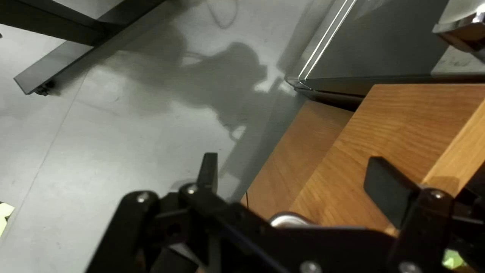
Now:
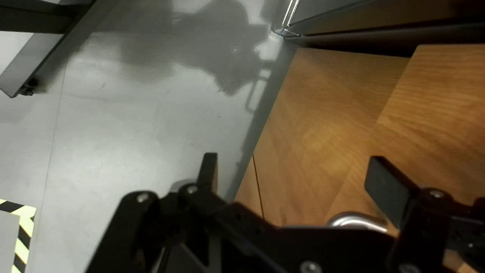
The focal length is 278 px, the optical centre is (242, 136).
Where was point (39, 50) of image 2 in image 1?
[66, 56]
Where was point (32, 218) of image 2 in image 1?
[6, 217]
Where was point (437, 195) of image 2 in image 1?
on the gripper
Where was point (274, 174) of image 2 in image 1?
[269, 214]
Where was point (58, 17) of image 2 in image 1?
[94, 32]
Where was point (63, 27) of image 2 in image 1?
[95, 40]
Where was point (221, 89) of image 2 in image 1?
[226, 124]
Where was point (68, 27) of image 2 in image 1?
[99, 41]
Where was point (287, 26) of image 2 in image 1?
[303, 80]
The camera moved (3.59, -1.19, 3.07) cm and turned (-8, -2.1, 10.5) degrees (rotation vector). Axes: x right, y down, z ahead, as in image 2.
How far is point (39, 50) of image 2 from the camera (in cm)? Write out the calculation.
Match in image 1: (66, 56)
Lens distortion: small
Without the rotation = (66, 56) rotated by (8, 2.1, -10.5) degrees = (58, 49)
Shift in x = 58 - 39 = 19 px
Pixels from centre = 58 - 242 = -184 px
Depth = (focal length * move right - pixels from centre * move ahead) / shift = (278 * 3.59 - (-184) * 3.07) / 19 = (998.02 - (-564.88)) / 19 = 1562.9 / 19 = 82.3 cm
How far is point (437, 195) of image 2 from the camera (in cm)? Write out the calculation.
Match in image 1: it moves with the camera, so can't triangulate
Depth ~ 11.5 cm
